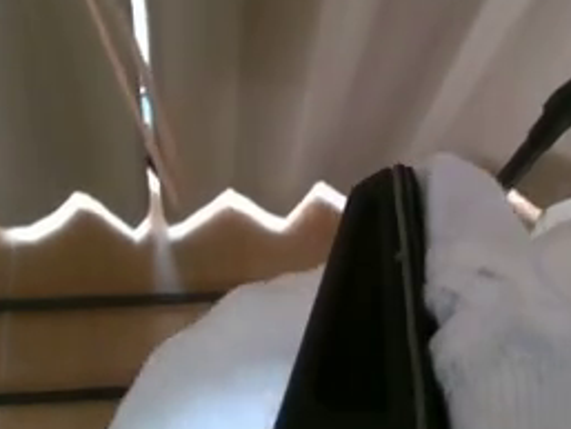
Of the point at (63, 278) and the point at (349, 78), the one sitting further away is the point at (63, 278).
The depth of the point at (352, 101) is 1190 millimetres.
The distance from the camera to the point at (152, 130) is 1134 millimetres.
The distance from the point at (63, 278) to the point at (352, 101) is 630 millimetres.
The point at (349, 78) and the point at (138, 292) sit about 583 millimetres from each other.
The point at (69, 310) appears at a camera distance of 1361 millimetres.
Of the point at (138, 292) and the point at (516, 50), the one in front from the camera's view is the point at (516, 50).
